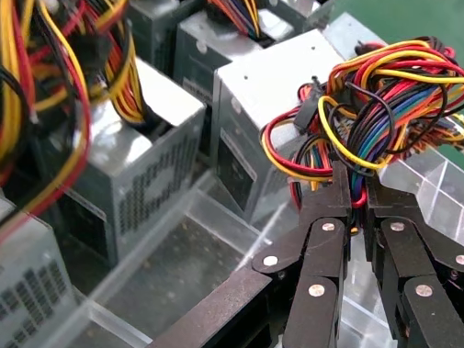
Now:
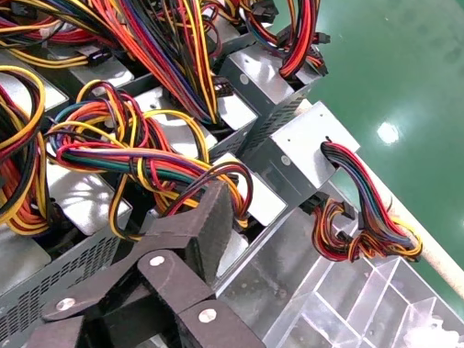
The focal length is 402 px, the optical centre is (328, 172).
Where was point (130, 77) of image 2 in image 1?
[176, 2]
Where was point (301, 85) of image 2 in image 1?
[325, 0]
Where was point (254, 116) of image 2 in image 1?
[290, 28]
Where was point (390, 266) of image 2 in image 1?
[439, 172]
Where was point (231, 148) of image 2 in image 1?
hidden
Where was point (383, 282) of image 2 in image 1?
[434, 189]
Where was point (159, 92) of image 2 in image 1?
[205, 12]
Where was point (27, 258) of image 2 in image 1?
[133, 140]
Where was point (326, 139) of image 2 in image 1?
[359, 44]
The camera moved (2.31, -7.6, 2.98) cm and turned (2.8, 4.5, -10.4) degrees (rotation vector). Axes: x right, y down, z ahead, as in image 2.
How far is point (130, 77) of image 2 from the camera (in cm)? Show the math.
In image 1: (176, 2)
Lens distortion: small
With the camera's turn undone = (176, 2) rotated by (-2.8, -4.5, 10.4) degrees = (175, -8)
Parallax in y = -8 − 77 = -85 px
Pixels from centre = -8 − 172 = -180 px
Depth = (focal length × move down − pixels from centre × move ahead) / parallax = (402 × (-7.6) − (-180) × 2.98) / (-85) = (-3055.2 − (-536.4)) / (-85) = -2518.8 / (-85) = 29.6 cm
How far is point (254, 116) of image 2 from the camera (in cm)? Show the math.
In image 1: (290, 28)
Lens distortion: small
With the camera's turn undone = (290, 28) rotated by (-2.8, -4.5, 10.4) degrees = (284, 41)
Parallax in y = 41 − 116 = -75 px
Pixels from centre = 41 − 172 = -131 px
Depth = (focal length × move down − pixels from centre × move ahead) / parallax = (402 × (-7.6) − (-131) × 2.98) / (-75) = (-3055.2 − (-390.38)) / (-75) = -2664.82 / (-75) = 35.5 cm
